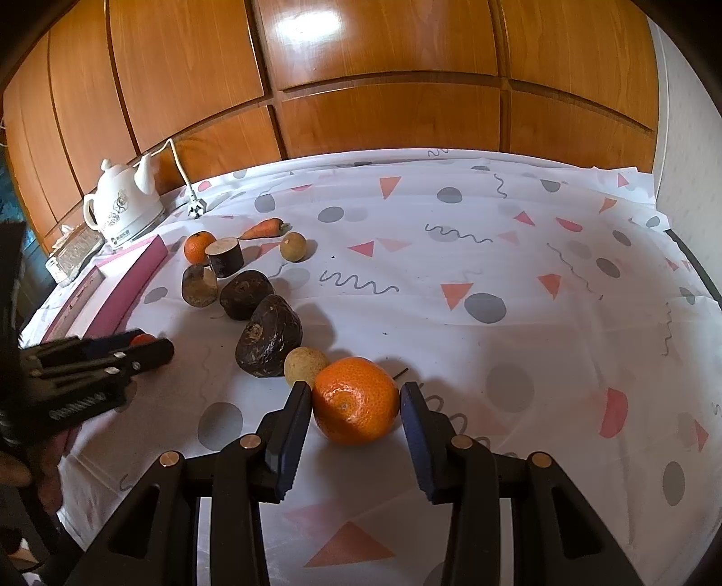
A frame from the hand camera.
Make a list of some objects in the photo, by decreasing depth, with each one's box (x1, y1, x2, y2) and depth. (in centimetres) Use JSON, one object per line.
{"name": "white power plug", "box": [150, 138, 207, 219], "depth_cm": 38.2}
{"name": "orange carrot", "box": [240, 218, 287, 240], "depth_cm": 28.1}
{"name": "small tan round fruit", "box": [280, 232, 306, 262], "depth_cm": 24.0}
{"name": "cut eggplant piece", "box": [205, 238, 244, 279], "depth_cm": 23.6}
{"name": "cut eggplant piece", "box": [220, 270, 274, 320], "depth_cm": 19.0}
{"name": "cut eggplant piece", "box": [236, 294, 303, 377], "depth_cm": 15.1}
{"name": "small tan round fruit", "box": [284, 347, 330, 389], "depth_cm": 13.8}

